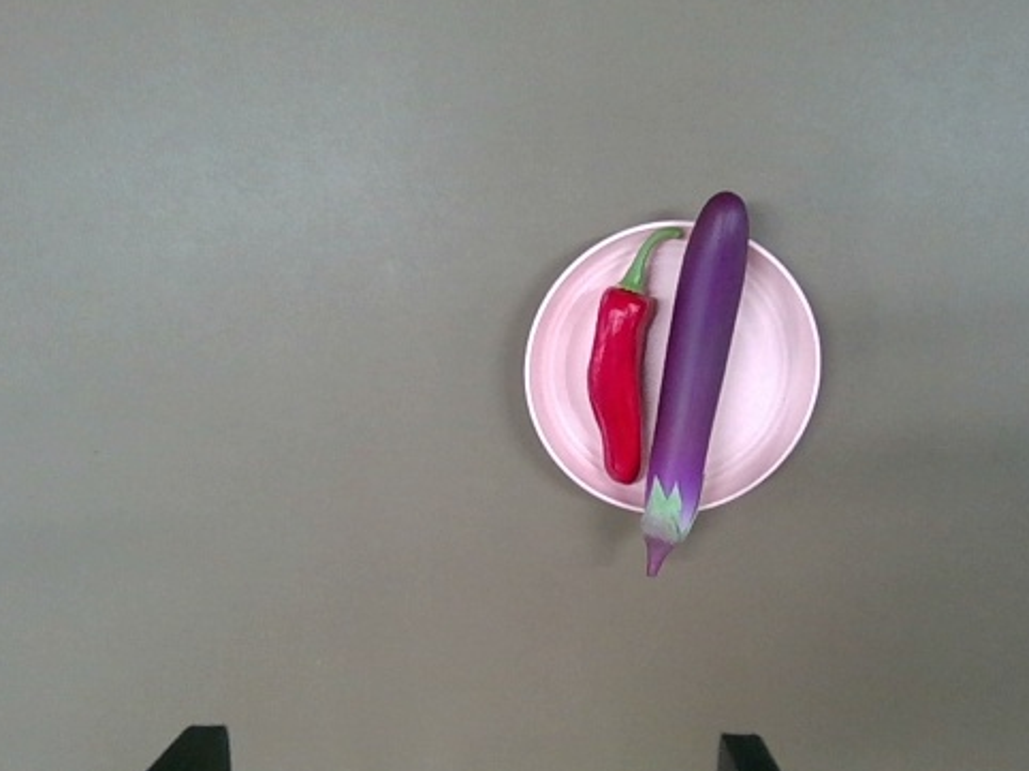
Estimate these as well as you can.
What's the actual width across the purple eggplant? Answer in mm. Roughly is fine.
38
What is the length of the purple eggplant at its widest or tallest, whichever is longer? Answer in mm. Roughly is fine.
259
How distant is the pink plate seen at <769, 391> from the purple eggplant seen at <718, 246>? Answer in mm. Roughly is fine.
120
